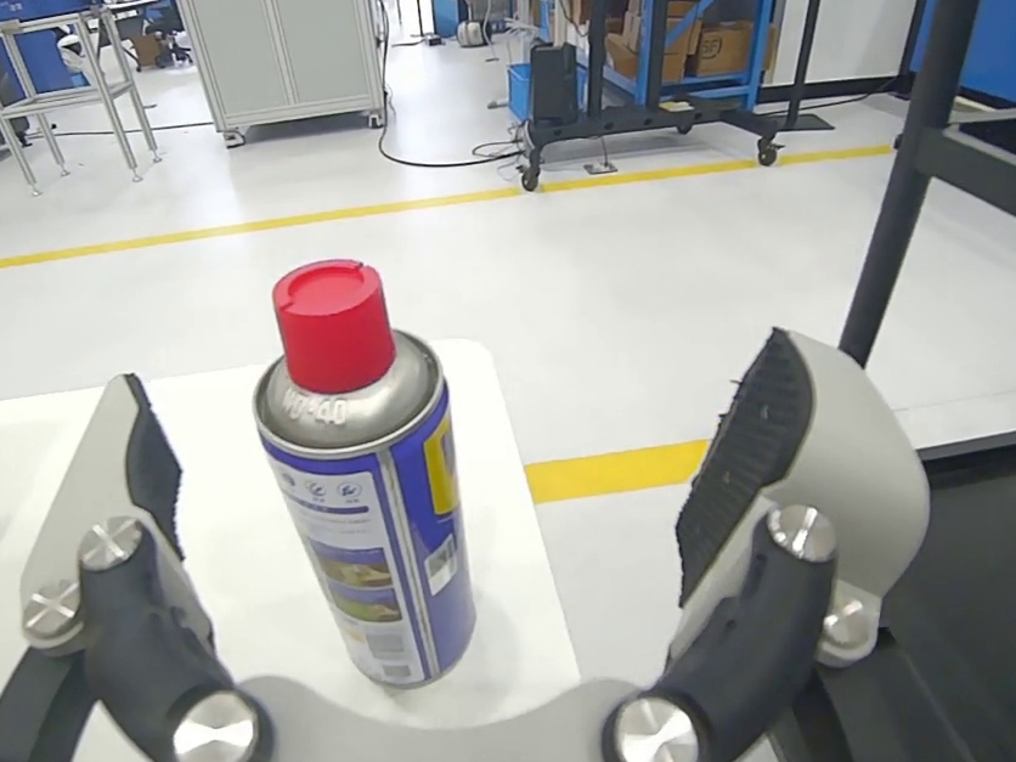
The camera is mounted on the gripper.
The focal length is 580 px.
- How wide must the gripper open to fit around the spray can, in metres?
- I'd put it at 0.057 m.
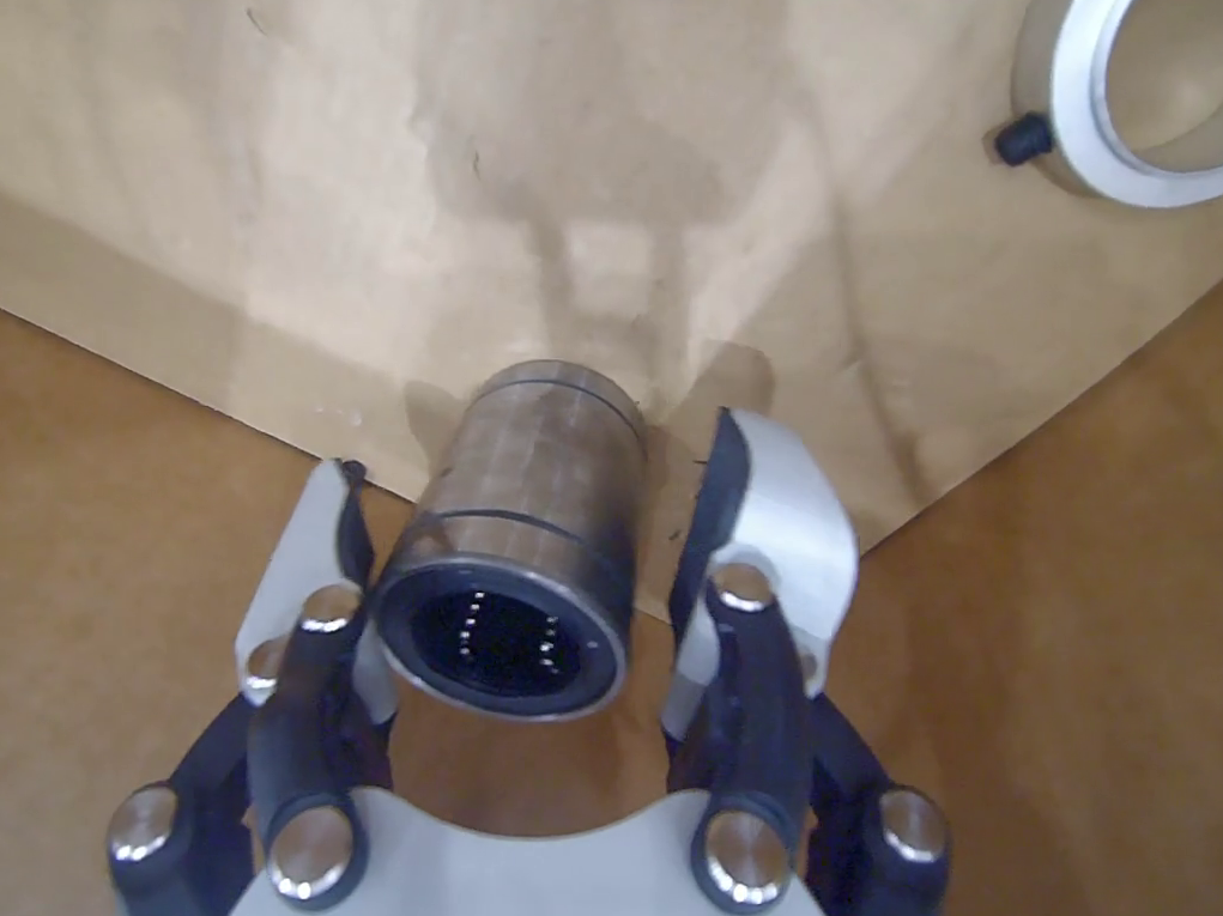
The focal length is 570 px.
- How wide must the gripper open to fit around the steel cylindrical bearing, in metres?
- I'd put it at 0.044 m.
